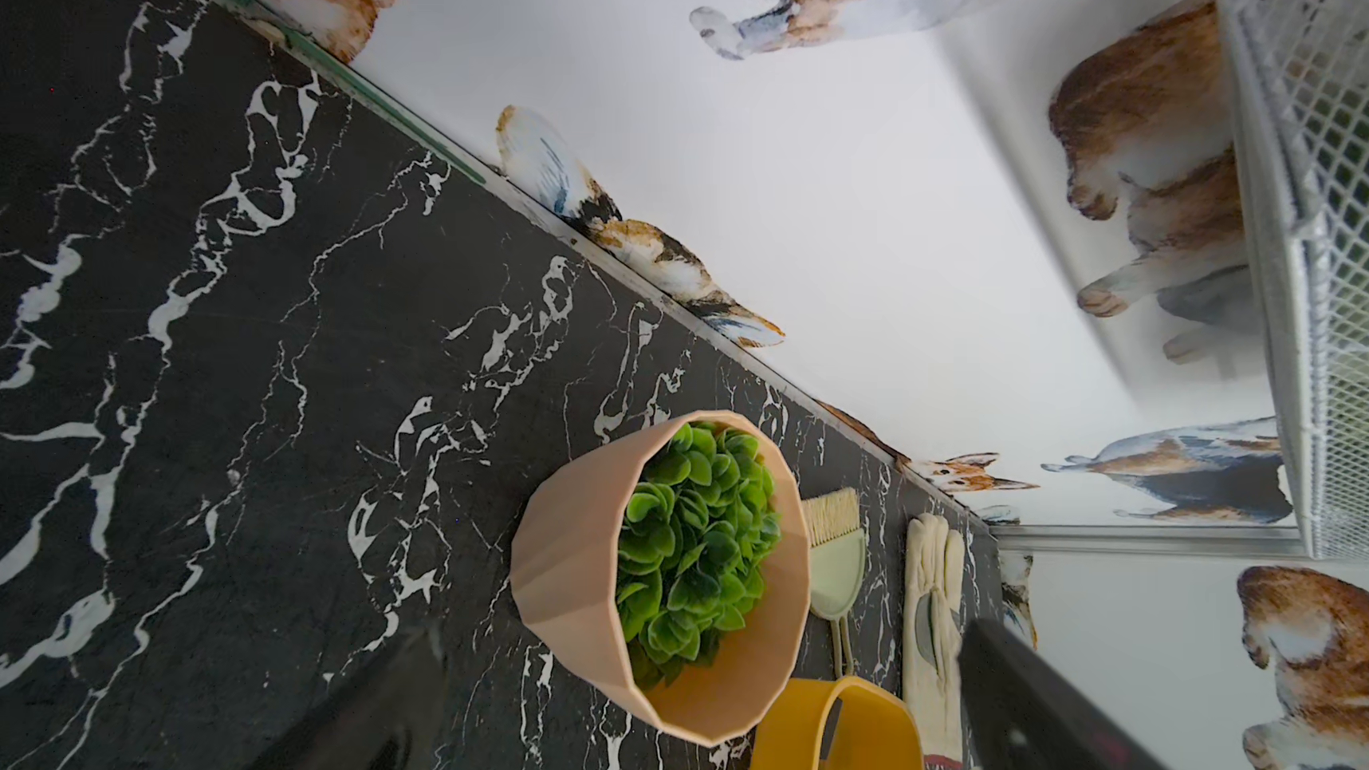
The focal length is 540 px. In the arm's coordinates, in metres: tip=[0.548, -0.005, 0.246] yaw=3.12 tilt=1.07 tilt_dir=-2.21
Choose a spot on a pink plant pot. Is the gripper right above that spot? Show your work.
Pink plant pot: at (710, 707)
Where the gripper would land: (343, 585)
Error right in the picture: about 0.135 m
Error up in the picture: about -0.053 m
Picture right, in the arm's axes = (cos(yaw), sin(yaw)) = (cos(3.12), sin(3.12)) = (-1.000, 0.022)
Picture up, in the arm's axes = (-sin(yaw), cos(yaw)) = (-0.022, -1.000)
Move = error right * picture right + error up * picture up = 0.135 * (-1.000, 0.022) + (-0.053) * (-0.022, -1.000) = (-0.134, 0.056) m
Target = tip + move = (0.548, -0.005) + (-0.134, 0.056) = (0.414, 0.051) m
Length of the move = sqrt((-0.134)^2 + 0.056^2) = 0.145 m
Lined up (within 0.02 m)? 0.145 >= 0.02, so no
